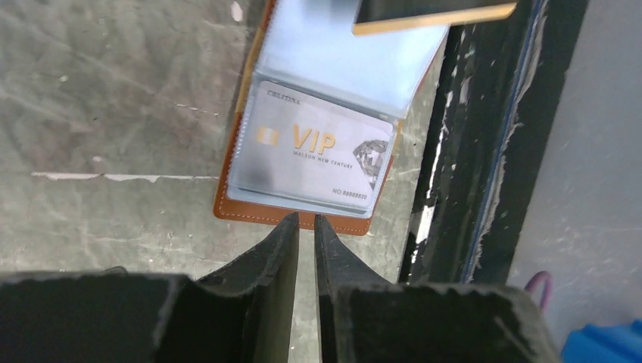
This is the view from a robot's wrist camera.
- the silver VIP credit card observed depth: 0.185 m
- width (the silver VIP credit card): 0.058 m
